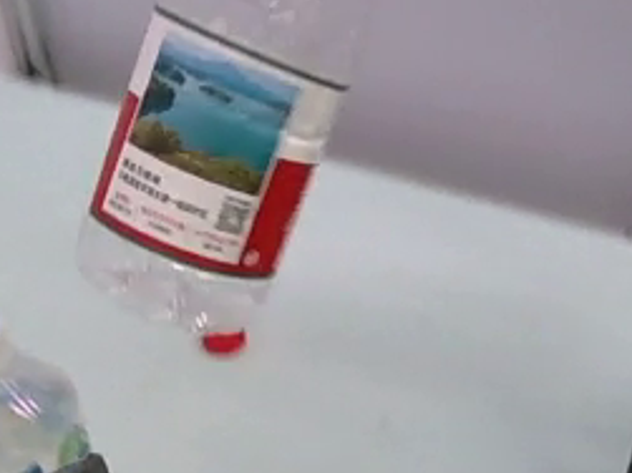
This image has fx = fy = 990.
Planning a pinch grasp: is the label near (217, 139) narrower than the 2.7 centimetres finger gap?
Nope.
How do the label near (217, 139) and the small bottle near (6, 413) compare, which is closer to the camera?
The label, it seems.
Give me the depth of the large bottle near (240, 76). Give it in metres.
Maybe 0.280 metres.
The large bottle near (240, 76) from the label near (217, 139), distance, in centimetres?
Looks like 1.9 centimetres.
